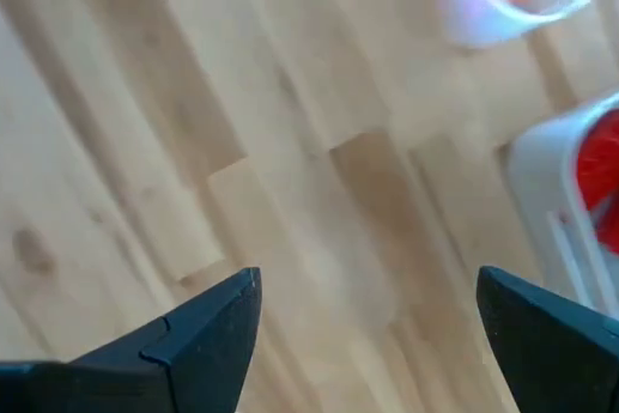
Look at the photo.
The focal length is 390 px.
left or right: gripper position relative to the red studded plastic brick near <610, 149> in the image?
Left.

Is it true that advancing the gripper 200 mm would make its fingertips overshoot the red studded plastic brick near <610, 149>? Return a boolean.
True

